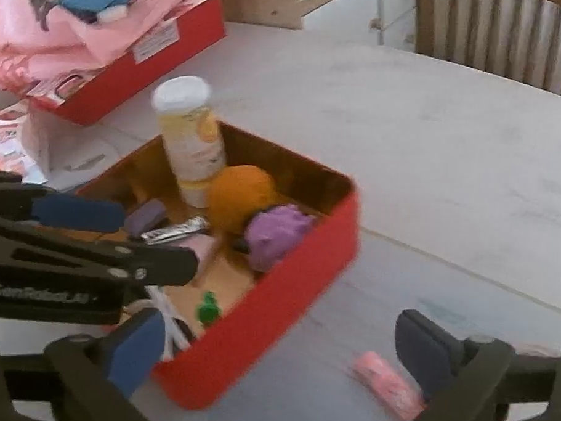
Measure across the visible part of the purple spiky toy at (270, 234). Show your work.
Physical size ~ 4.7 cm
Opposite edges: (247, 256), (299, 208)
Apparent size = sqrt((299 - 247)**2 + (256 - 208)**2) = 71 px
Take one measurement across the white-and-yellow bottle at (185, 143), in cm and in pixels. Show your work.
Physical size ~ 4.5 cm
Opposite edges: (164, 149), (220, 135)
Apparent size = sqrt((220 - 164)**2 + (149 - 135)**2) = 58 px
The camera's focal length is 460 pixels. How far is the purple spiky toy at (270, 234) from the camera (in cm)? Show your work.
Depth = focal length * physical size / apparent size = 460 * 4.7 / 71 = 30.5 cm
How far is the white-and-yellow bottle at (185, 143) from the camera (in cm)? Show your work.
Depth = focal length * physical size / apparent size = 460 * 4.5 / 58 = 35.7 cm
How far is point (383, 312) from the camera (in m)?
0.306
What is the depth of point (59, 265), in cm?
13.9
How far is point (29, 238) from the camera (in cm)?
14.6
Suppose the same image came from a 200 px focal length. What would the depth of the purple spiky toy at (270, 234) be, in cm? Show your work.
Depth = focal length * physical size / apparent size = 200 * 4.7 / 71 = 13.2 cm
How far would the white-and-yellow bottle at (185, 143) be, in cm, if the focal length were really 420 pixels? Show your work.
Depth = focal length * physical size / apparent size = 420 * 4.5 / 58 = 32.6 cm
